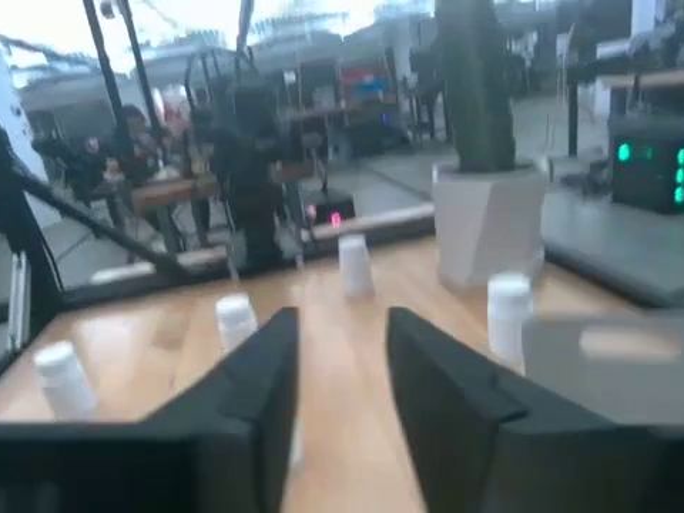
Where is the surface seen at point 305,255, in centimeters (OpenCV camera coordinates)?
(-6.2, -0.1, 76.9)

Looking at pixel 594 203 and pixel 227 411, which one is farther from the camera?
pixel 594 203

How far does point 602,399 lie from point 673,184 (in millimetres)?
3595

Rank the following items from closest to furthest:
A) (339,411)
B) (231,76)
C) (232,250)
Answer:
(339,411)
(231,76)
(232,250)

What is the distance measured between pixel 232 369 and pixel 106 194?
2.538 m

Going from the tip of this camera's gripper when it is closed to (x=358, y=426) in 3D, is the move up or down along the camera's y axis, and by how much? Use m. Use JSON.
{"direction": "down", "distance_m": 0.121}

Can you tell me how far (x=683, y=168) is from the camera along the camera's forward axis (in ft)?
10.535

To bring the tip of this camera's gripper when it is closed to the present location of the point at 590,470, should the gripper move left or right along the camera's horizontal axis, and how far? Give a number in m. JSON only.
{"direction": "right", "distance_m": 0.022}

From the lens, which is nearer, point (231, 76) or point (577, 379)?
point (577, 379)

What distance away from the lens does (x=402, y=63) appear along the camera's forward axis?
4358mm

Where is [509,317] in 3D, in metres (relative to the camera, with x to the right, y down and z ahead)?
(0.148, 0.054, 0.424)

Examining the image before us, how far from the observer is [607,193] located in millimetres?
3766

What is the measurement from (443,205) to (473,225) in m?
0.046

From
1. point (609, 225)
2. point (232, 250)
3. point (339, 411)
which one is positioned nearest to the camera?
point (339, 411)

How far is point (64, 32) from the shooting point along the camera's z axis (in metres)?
2.697

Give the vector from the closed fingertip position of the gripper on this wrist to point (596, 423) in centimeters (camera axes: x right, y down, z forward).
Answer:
(3.1, 0.3, -4.9)

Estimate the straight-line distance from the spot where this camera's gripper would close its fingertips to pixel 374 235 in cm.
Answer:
69.8

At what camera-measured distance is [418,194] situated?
146.06 inches

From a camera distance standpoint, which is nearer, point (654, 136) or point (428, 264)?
point (428, 264)

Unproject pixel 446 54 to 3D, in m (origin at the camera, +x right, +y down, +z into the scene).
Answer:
(0.117, -0.227, 0.531)

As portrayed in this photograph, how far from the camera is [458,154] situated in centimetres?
57.7

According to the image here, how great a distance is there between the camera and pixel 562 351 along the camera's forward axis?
1.132 ft

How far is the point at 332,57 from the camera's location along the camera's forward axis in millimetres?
4167

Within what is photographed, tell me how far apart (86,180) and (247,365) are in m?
2.563

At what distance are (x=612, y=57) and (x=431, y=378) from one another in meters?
4.527

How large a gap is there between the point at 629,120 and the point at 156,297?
385.5 centimetres

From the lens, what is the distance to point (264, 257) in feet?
2.471
